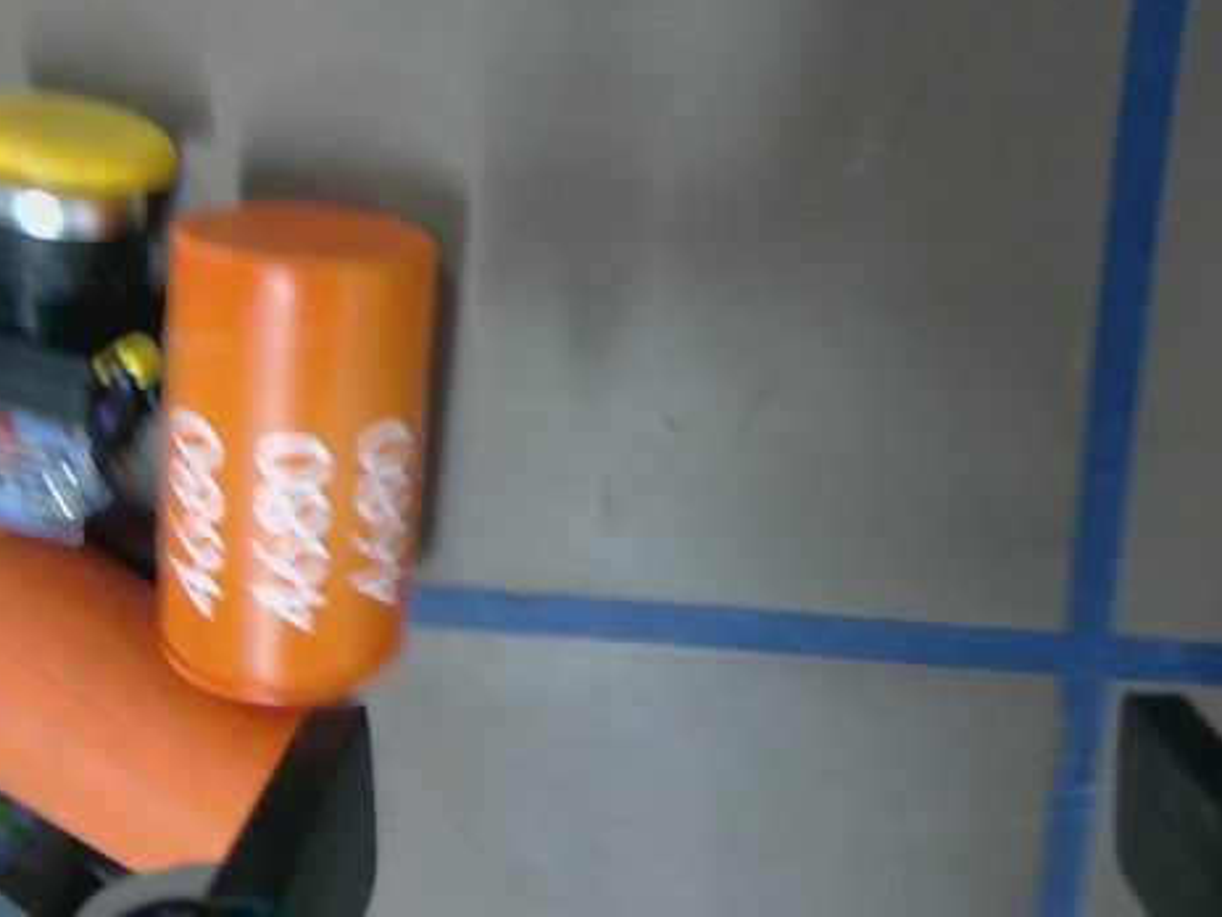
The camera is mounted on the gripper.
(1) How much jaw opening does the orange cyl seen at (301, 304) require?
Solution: 44 mm
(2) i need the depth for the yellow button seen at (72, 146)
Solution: 219 mm
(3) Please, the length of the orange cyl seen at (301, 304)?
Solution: 92 mm
